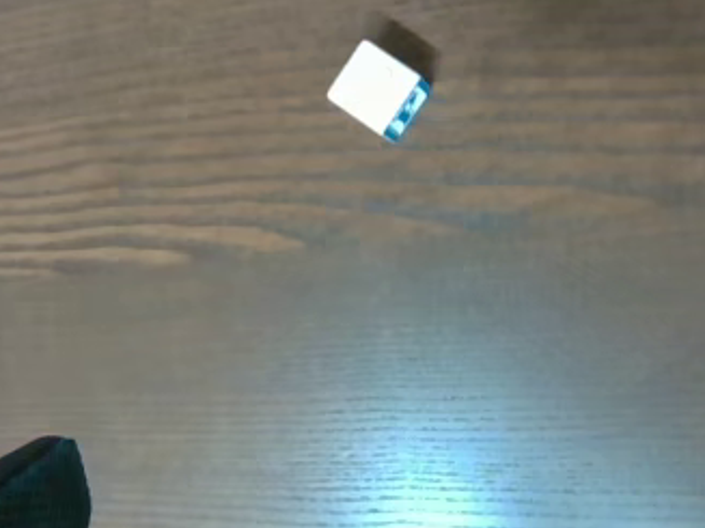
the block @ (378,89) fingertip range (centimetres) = 22.2
